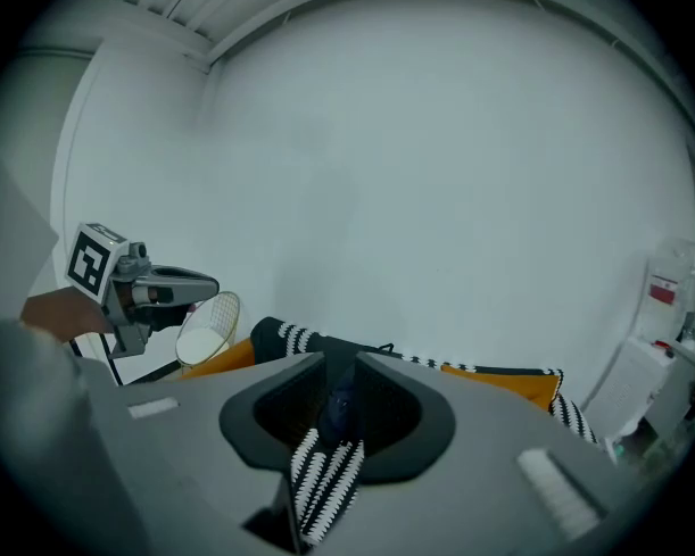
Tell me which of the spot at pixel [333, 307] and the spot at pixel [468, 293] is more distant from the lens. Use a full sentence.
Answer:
Of the pair the spot at pixel [333, 307] and the spot at pixel [468, 293], the one farther out is the spot at pixel [333, 307].
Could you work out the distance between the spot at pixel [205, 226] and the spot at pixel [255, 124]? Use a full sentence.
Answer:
A string stretched from the spot at pixel [205, 226] to the spot at pixel [255, 124] would measure 72 cm.
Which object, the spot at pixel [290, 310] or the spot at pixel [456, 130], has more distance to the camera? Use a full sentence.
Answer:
Of the spot at pixel [290, 310] and the spot at pixel [456, 130], the more distant from the viewpoint is the spot at pixel [290, 310].
